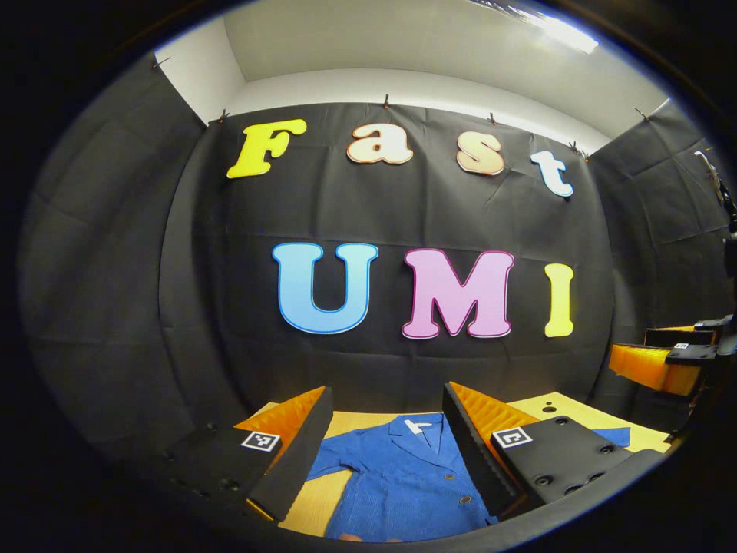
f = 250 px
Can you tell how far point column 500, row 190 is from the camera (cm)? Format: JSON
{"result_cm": 69.5}
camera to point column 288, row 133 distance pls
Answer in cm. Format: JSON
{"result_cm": 75.6}
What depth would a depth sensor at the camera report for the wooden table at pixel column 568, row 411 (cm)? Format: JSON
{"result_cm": 48.5}
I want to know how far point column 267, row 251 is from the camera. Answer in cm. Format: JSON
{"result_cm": 74.8}
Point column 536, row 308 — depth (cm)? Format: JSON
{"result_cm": 66.2}
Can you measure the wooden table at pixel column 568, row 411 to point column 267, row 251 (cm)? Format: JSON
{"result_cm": 119.0}
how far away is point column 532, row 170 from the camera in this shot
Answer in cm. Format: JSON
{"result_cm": 68.4}
